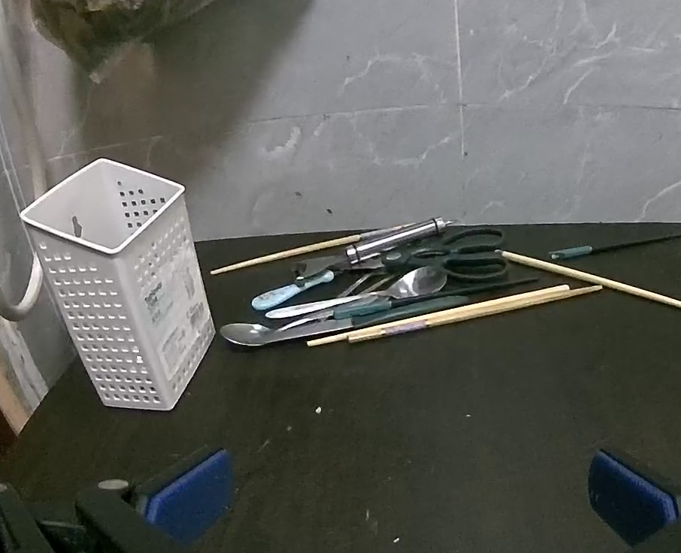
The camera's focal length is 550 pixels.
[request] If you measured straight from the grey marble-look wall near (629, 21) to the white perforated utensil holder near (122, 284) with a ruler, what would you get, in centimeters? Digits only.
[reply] 54
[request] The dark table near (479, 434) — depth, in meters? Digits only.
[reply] 0.36
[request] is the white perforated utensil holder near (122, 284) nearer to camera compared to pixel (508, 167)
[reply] Yes
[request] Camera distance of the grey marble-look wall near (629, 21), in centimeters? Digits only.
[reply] 49
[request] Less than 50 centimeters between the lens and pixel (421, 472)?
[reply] Yes
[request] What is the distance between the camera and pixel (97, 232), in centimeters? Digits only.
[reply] 44
